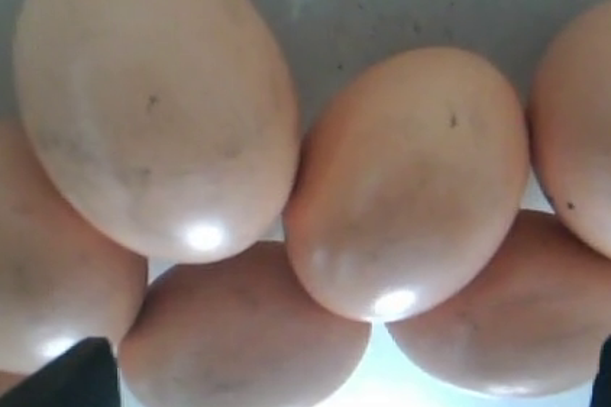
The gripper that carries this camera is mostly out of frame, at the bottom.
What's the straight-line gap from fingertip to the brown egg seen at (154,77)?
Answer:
6.0 cm in a straight line.
